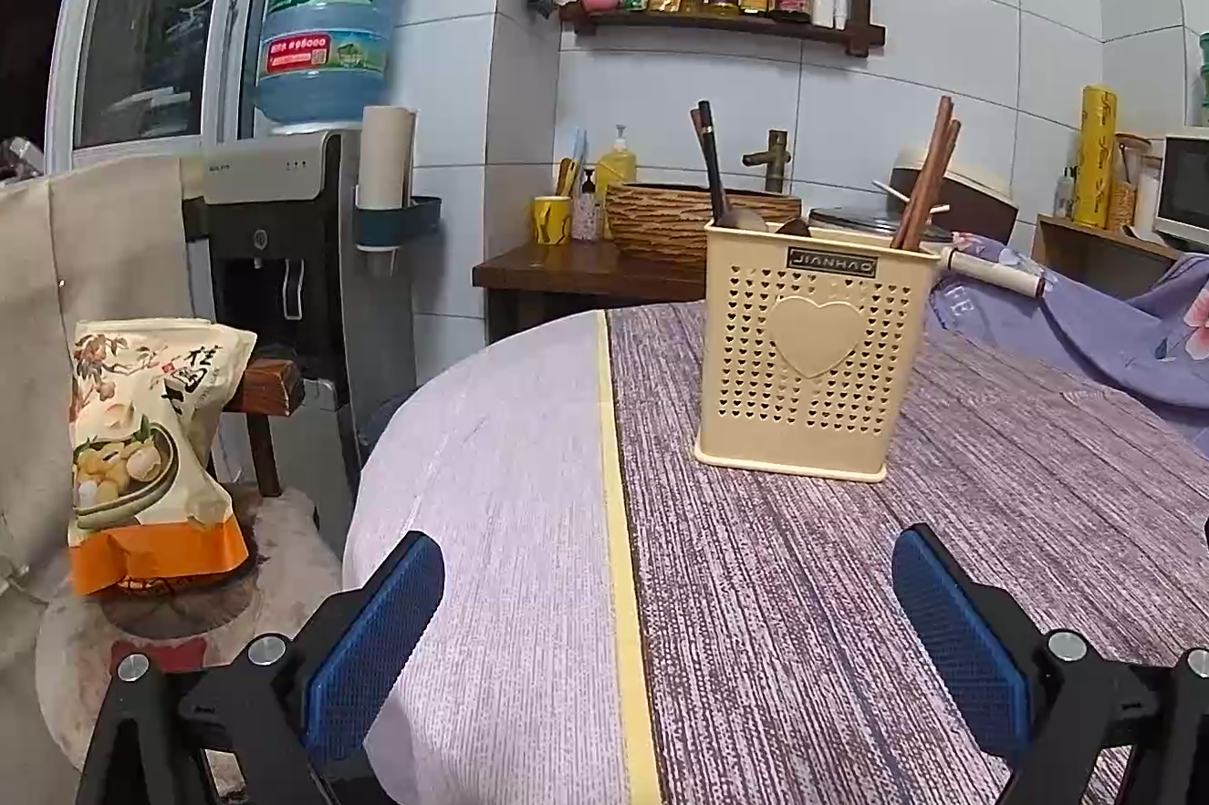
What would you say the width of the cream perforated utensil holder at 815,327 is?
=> Looks like 13.1 centimeters.
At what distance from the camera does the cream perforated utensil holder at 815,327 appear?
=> Looks like 32.5 centimeters.
